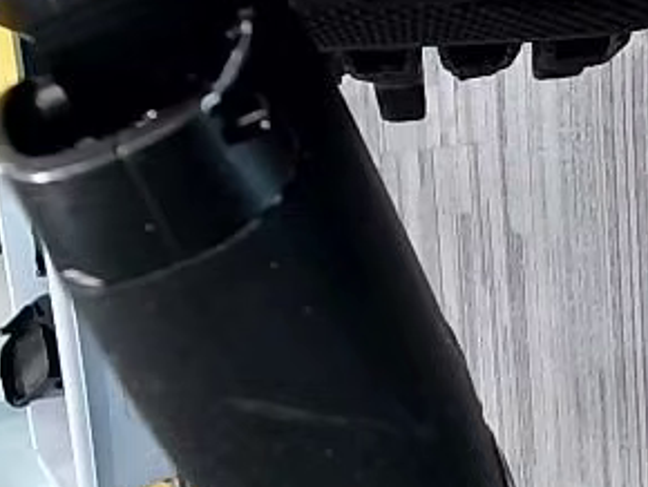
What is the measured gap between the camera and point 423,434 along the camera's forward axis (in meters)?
0.074

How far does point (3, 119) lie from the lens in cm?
6.5

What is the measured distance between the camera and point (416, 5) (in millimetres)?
66

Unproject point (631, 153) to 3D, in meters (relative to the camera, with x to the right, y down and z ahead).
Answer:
(0.336, -0.100, 0.706)

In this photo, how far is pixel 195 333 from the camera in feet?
0.216

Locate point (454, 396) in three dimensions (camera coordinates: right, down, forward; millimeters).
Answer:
(15, 18, 78)

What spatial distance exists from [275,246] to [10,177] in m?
0.024

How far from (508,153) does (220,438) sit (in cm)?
83.7

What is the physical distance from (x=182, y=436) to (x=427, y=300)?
0.099ft

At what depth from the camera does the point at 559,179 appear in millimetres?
793

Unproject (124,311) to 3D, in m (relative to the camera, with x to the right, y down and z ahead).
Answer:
(-0.019, 0.006, 0.066)

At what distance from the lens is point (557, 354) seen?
83.9cm

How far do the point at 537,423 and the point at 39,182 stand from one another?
3.011ft

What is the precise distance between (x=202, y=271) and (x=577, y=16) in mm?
48

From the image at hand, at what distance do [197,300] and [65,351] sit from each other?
3.216 ft

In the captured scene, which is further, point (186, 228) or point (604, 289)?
point (604, 289)

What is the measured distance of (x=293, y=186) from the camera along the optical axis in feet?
0.207

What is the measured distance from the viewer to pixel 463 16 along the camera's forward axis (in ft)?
0.228

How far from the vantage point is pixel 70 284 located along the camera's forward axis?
0.222ft
